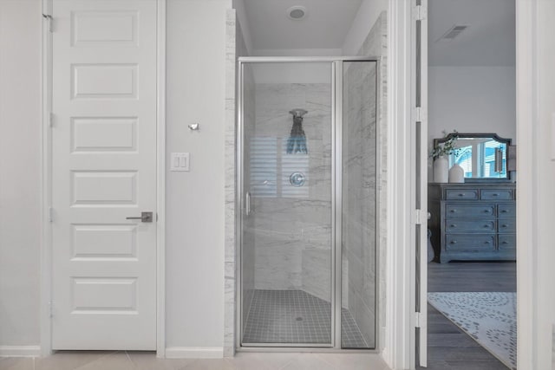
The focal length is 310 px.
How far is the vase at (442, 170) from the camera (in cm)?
439.8
